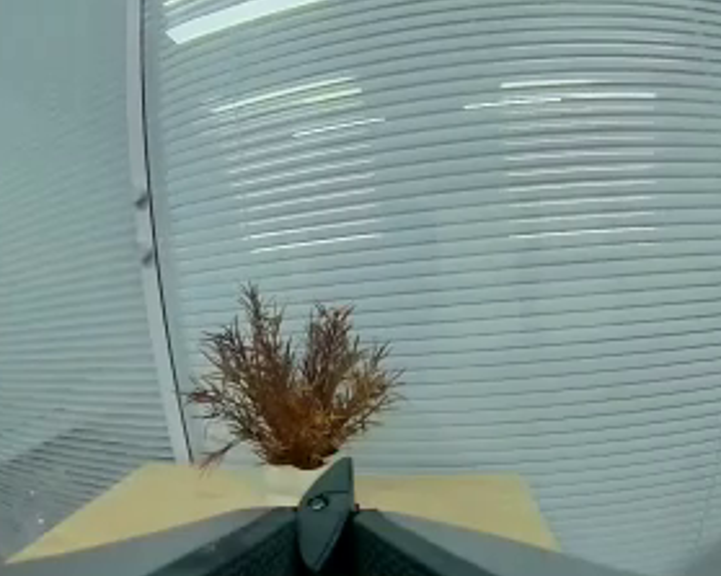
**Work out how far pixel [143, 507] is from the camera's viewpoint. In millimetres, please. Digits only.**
452

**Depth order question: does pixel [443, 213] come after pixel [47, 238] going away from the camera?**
No.

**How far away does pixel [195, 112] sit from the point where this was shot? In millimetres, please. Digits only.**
600

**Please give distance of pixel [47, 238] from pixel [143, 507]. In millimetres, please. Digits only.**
577

